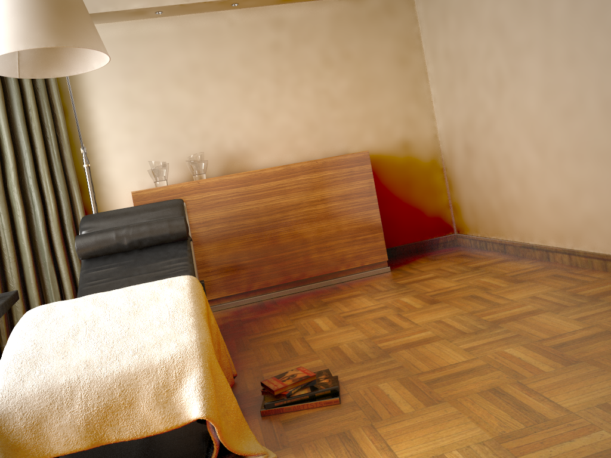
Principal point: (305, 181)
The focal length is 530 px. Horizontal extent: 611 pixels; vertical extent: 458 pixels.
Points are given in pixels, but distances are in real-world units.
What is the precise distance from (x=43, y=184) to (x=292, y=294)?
70.8 inches

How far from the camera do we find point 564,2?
2.81 m

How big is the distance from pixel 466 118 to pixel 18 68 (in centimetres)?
298

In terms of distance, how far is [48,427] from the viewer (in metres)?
1.39

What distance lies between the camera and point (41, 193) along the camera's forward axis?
344cm

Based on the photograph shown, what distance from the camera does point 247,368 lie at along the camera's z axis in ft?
7.69

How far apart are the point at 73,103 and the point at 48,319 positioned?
1.66 meters

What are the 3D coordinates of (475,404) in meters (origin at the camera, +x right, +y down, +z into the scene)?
(0.53, 0.70, 1.65)

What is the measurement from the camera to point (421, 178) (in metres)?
4.38

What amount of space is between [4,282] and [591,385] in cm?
318

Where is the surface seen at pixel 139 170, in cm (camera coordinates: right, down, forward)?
(-123, -8, 391)

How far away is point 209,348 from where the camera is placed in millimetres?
1567

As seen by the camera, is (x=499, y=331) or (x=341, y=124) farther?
(x=341, y=124)

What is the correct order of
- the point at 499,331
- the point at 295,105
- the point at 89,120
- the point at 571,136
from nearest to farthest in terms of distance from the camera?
the point at 499,331, the point at 571,136, the point at 89,120, the point at 295,105

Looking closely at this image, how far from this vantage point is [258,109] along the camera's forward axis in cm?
411

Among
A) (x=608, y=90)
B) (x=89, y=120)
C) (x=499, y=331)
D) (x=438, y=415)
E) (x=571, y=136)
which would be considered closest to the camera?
(x=438, y=415)

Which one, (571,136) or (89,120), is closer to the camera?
(571,136)

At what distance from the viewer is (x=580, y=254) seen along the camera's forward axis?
9.90 feet

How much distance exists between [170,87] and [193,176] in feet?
2.50

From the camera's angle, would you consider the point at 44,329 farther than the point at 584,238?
No

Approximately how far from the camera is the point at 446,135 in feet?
14.1

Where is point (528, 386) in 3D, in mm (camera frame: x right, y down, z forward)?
(723, 662, 1704)

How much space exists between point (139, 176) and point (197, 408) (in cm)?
274
